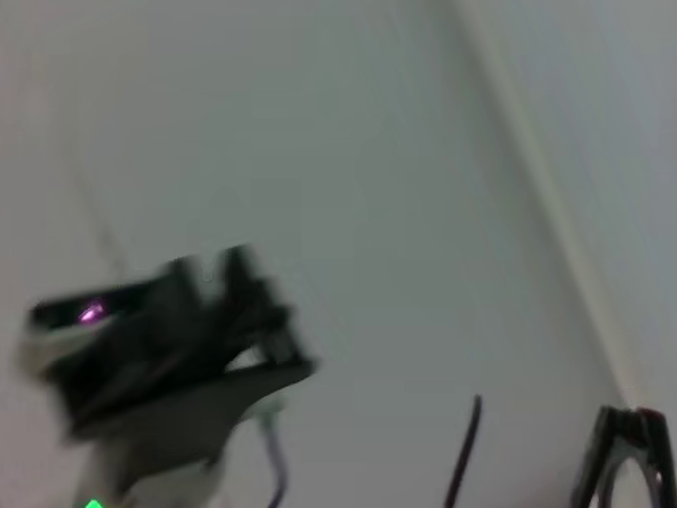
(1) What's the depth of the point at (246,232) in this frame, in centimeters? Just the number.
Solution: 80.4
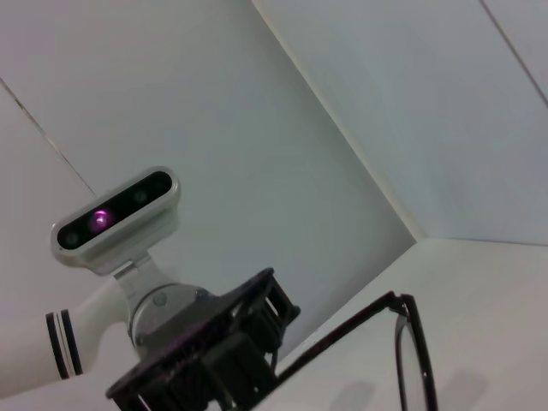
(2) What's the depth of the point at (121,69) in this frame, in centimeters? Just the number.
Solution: 74.7
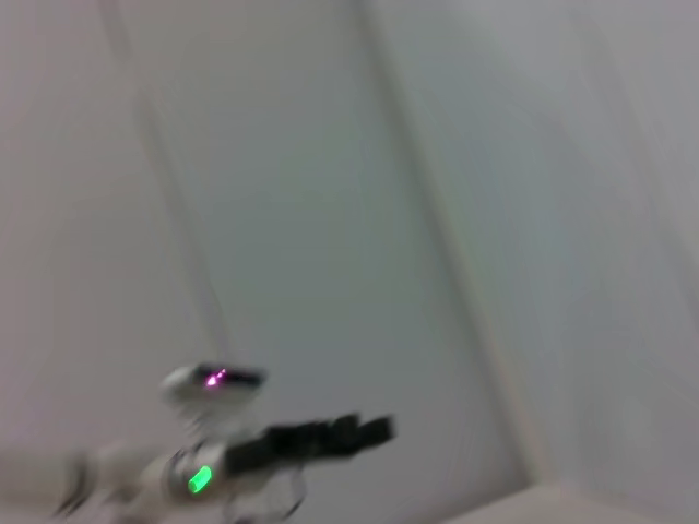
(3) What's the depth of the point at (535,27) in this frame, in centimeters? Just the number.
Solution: 67.7
